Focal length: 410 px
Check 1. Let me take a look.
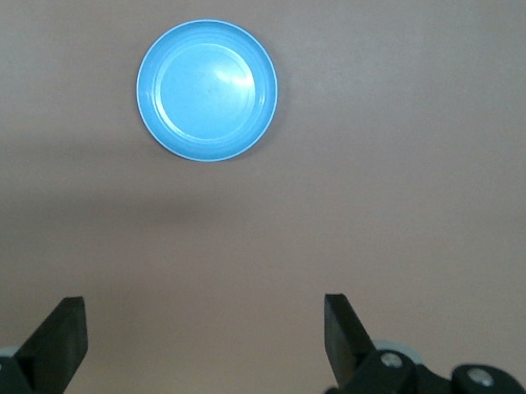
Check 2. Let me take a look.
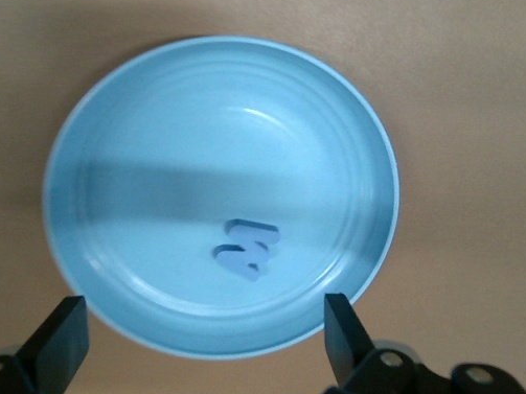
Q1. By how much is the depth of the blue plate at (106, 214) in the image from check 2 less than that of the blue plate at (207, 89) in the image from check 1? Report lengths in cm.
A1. 34.5

